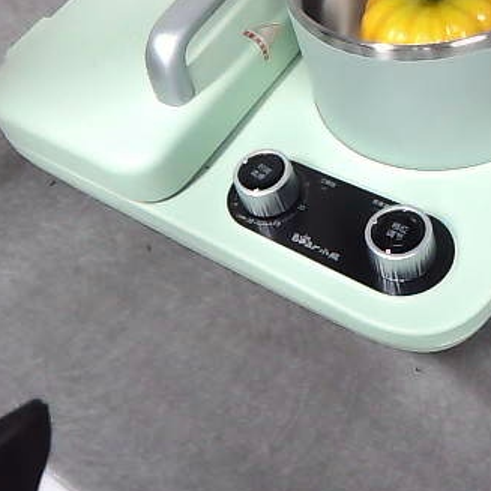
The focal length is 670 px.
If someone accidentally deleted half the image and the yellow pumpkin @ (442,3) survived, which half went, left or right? Left.
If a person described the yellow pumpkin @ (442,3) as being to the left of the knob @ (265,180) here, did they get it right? No.
